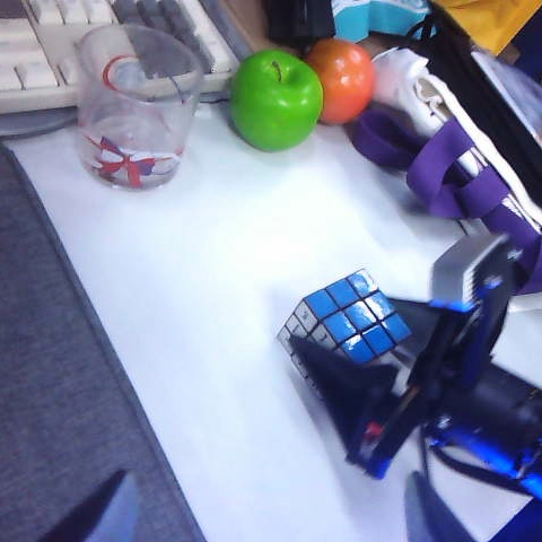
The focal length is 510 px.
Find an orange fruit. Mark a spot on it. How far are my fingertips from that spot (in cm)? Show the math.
Where the fingertips would meet: pixel (267, 477), depth ≈ 9.5 cm
Orange fruit: pixel (341, 79), depth ≈ 47.0 cm
Forward = object depth - fingertip depth = 47.0 - 9.5 = 37.5 cm
Right of the fingertips ≈ 3.1 cm
Down from the fingertips ≈ -21.5 cm
Total distance = √(forward² + right² + down²) = √(37.5² + 3.1² + (-21.5)²) = 43.3 cm
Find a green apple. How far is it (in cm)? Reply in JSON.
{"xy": [276, 101], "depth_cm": 42.0}
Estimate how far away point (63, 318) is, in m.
0.297
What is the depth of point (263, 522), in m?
0.301
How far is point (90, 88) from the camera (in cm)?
32.3
